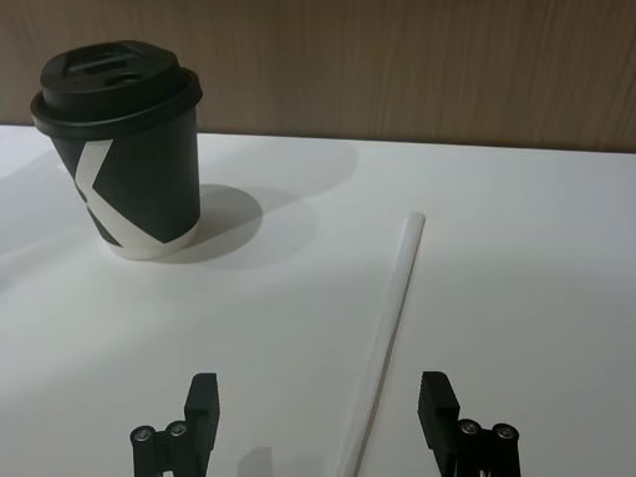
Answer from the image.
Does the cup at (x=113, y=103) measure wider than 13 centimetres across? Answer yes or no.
no
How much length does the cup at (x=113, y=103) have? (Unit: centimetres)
12.0 centimetres
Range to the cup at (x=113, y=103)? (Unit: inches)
9.2 inches
